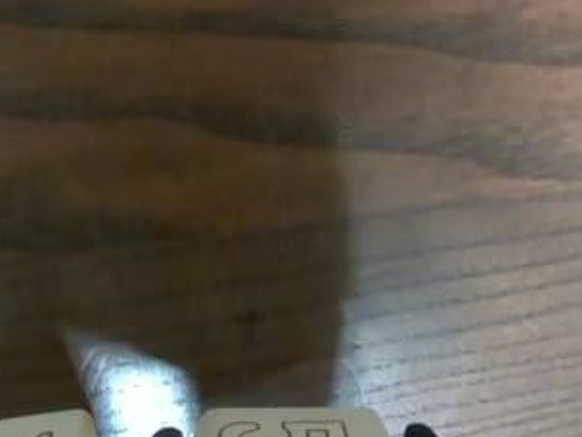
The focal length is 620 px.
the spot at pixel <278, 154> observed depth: 0.11 m
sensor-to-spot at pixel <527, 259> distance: 0.12 m
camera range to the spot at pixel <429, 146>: 0.11 m
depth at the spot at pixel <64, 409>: 0.11 m
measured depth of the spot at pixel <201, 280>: 0.11 m
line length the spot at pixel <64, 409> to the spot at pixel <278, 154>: 0.06 m
